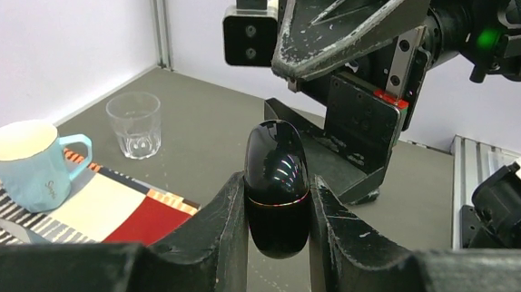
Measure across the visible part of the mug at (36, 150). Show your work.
True size ≈ 10.1 cm
Edge pixels: (8, 193), (53, 126)
Size in the image = √((53 - 8)² + (193 - 126)²) = 81 px
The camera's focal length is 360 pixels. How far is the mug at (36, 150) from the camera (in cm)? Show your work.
Depth = focal length · true size / size in the image = 360 · 10.1 / 81 = 44.9 cm
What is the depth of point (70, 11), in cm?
64.8
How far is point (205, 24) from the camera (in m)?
0.833
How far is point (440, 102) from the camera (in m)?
0.721
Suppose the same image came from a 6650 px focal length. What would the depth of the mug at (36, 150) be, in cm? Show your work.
Depth = focal length · true size / size in the image = 6650 · 10.1 / 81 = 829.2 cm
